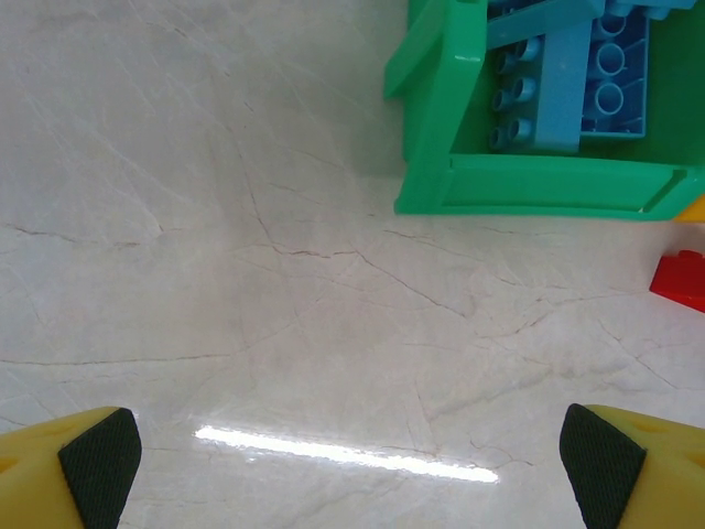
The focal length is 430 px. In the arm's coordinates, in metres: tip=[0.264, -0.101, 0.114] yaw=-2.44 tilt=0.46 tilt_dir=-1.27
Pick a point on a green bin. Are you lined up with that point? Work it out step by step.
Green bin: at (529, 182)
Going straight down, the gripper lands at: (305, 339)
Error right in the image ≈ 0.078 m
Error up in the image ≈ 0.063 m
Image right, in the arm's axes = (cos(yaw), sin(yaw)) = (cos(-2.44), sin(-2.44)) = (-0.764, -0.645)
Image up, in the arm's axes = (-sin(yaw), cos(yaw)) = (0.645, -0.764)
Move = error right × image right + error up × image up = 0.078 × (-0.764, -0.645) + 0.063 × (0.645, -0.764) = (-0.019, -0.098) m
New position = tip + move = (0.264, -0.101) + (-0.019, -0.098) = (0.245, -0.199) m
Length of the move = √((-0.019)² + (-0.098)²) = 0.100 m
Lined up (within 0.02 m)? 0.100 ≥ 0.02, so no
